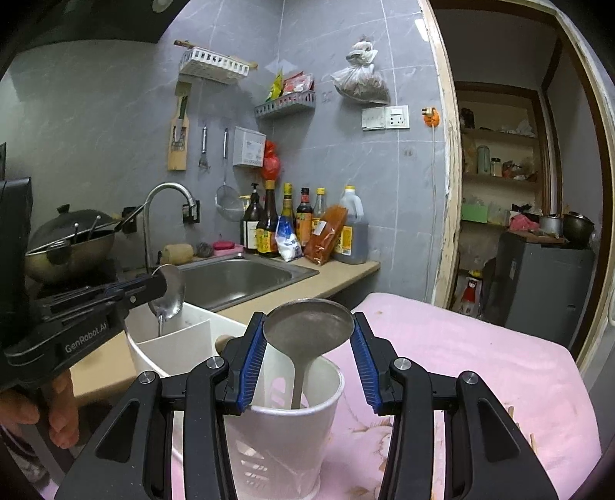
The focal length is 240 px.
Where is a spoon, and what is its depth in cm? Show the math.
Pixel: (304, 329)
Edges: (265, 319), (317, 357)
Size in pixels = sqrt((317 - 265)**2 + (357 - 319)**2) = 64 px
True size ~ 3.0 cm
Distance from the camera = focal length * true size / size in pixels = 240 * 3.0 / 64 = 11.2 cm
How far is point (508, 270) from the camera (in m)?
0.872
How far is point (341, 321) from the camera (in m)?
0.104
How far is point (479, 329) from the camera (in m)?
0.319
